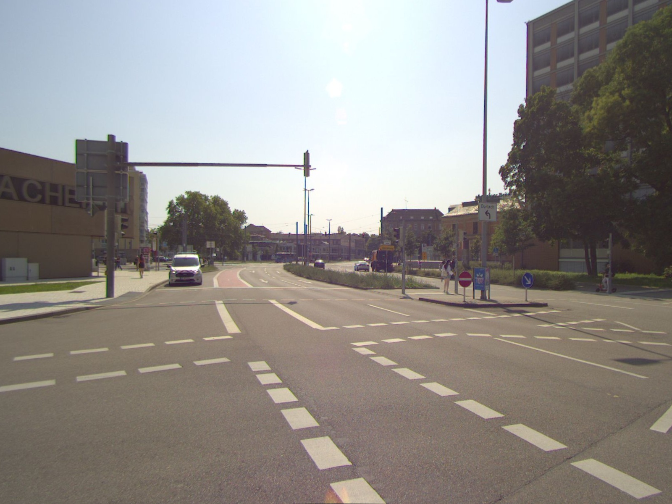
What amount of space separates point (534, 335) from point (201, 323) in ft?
23.1

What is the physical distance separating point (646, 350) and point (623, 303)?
11489 mm

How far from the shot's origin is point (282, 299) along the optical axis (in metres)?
14.3

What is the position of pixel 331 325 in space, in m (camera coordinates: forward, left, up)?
(9.03, 0.11, -1.55)

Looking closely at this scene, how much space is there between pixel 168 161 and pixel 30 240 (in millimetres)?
15329

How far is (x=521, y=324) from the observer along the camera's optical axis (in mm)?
10093

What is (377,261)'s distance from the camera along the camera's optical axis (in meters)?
59.6

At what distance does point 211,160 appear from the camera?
17.7m

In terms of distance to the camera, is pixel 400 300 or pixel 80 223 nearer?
pixel 400 300

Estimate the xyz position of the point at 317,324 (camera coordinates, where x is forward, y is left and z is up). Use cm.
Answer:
(910, 39, -152)

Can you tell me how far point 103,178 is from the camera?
16.8 meters

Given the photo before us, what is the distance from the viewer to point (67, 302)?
1292cm

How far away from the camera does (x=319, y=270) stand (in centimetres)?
3389

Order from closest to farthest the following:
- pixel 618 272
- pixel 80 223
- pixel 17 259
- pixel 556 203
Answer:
pixel 17 259 < pixel 80 223 < pixel 556 203 < pixel 618 272

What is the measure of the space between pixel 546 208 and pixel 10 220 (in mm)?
36392

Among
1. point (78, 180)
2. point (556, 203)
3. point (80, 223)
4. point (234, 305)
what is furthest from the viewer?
point (556, 203)

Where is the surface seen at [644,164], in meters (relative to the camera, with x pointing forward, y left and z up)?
(28.68, -21.66, 5.86)

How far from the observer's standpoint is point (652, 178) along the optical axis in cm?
2793

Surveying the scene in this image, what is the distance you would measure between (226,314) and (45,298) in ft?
25.1

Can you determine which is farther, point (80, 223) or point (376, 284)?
point (80, 223)

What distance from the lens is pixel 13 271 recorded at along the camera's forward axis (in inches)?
975

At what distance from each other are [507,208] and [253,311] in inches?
1097

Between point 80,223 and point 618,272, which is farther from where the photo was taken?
point 618,272
